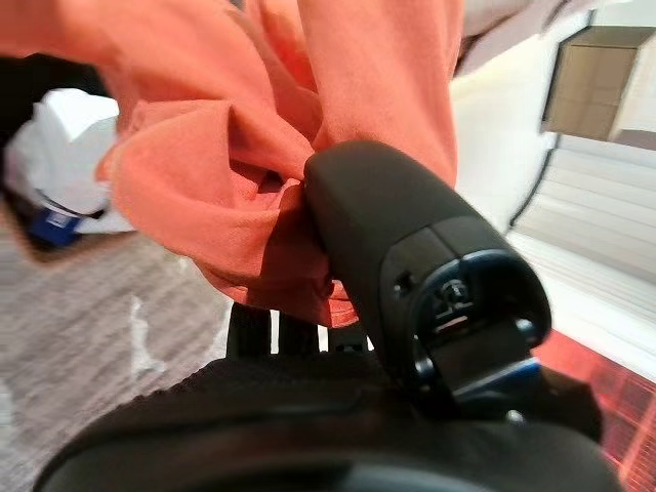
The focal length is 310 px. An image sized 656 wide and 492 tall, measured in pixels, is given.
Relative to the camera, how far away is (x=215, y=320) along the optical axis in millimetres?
806

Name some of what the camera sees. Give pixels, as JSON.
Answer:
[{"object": "bunched orange cloth", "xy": [246, 174]}]

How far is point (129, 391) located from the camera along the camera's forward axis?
716 millimetres

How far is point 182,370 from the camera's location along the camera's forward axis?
0.791 m

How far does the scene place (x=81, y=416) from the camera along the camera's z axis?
2.170ft
